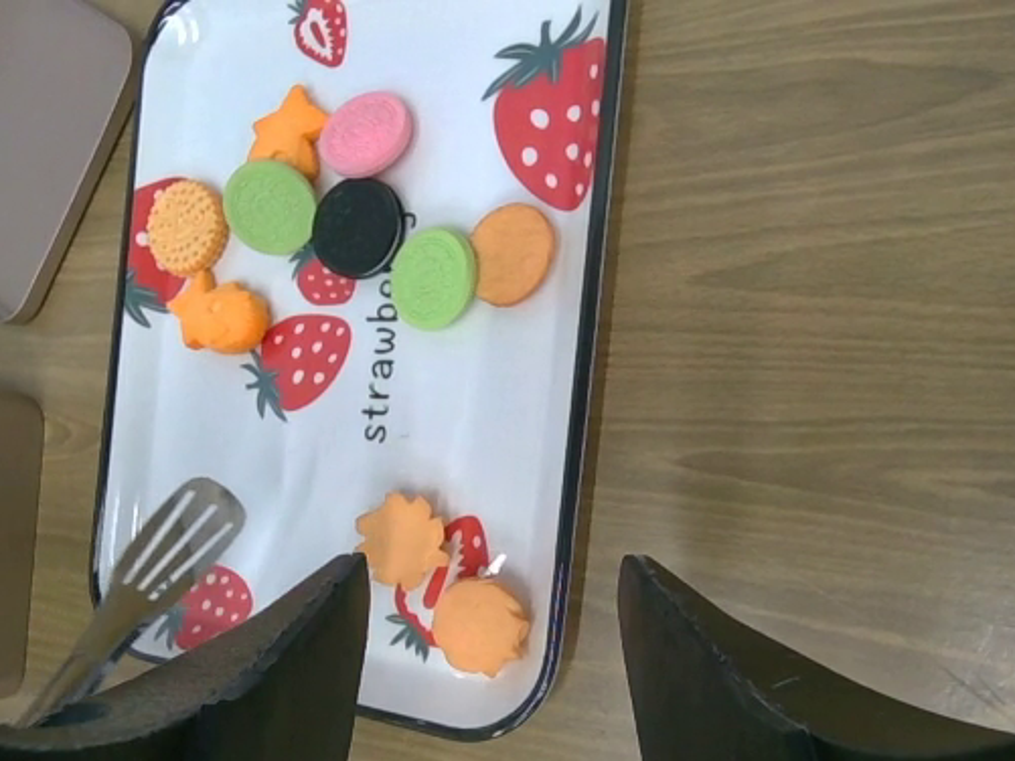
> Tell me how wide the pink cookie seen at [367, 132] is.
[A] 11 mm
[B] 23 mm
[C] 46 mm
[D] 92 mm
C
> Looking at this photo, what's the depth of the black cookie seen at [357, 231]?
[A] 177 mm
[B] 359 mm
B
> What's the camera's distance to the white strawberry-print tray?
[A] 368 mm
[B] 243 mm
A
